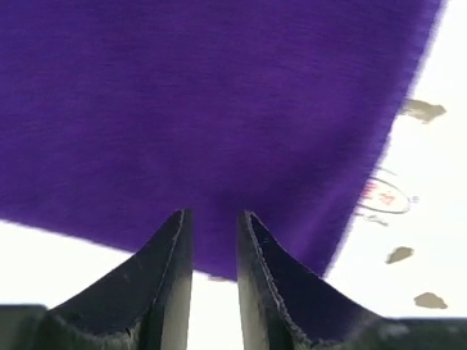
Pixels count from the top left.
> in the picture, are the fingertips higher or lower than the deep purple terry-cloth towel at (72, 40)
Lower
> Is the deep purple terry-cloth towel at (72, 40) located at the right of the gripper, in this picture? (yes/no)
No
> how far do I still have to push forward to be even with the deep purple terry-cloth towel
44 millimeters
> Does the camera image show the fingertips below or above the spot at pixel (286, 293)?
Above
